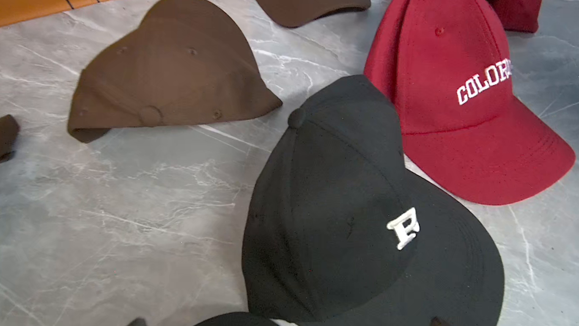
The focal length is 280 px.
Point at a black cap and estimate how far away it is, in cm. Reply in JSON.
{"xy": [368, 255], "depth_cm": 20.3}
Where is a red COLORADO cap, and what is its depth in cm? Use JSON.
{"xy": [478, 142], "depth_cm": 29.3}
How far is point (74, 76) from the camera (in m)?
0.35
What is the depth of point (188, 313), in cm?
24.1
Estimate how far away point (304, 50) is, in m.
0.38
